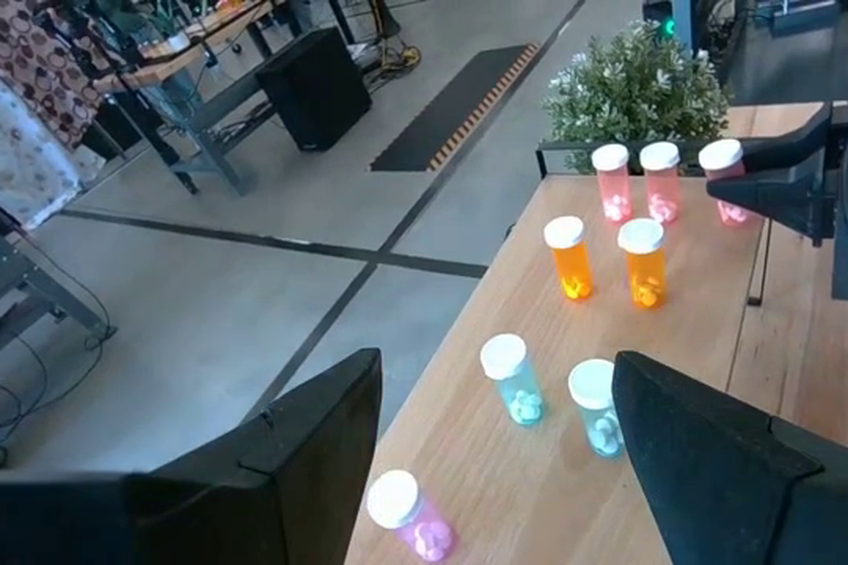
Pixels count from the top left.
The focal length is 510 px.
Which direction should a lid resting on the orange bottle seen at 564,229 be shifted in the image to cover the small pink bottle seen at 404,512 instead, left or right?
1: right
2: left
2
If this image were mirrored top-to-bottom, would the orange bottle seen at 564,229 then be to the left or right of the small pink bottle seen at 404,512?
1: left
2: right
2
